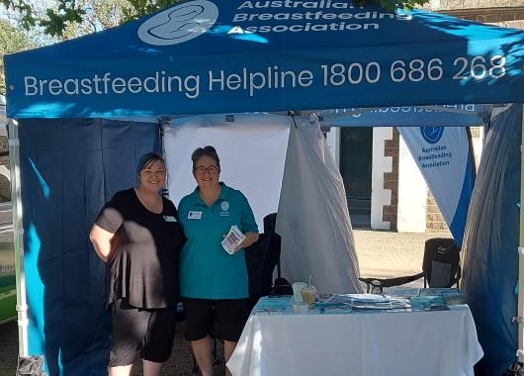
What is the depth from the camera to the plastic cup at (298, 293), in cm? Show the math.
Edge pixels: (299, 281), (299, 302)
Physical size across the view ≈ 12.2 cm
Size in pixels = 302 - 281 = 21 px
Focal length ≈ 650 px
Depth = focal length · physical size / size in pixels = 650 · 12.2 / 21 = 377.6 cm
